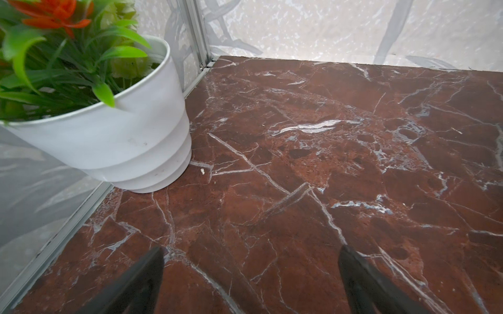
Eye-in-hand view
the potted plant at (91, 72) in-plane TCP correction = 4 inches to the left / 3 inches up
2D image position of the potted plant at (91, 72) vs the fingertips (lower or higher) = higher
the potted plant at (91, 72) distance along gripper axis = 2 inches
